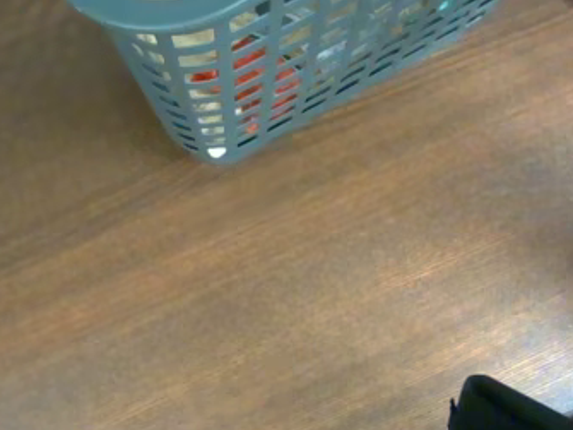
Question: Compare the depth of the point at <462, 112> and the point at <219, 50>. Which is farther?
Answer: Farther: the point at <462, 112>

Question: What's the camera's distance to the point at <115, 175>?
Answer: 54.2 cm, roughly.

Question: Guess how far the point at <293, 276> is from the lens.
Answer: Depth: 51.3 cm.

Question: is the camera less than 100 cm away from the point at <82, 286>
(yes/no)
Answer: Yes.

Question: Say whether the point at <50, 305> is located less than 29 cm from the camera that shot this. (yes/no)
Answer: No.

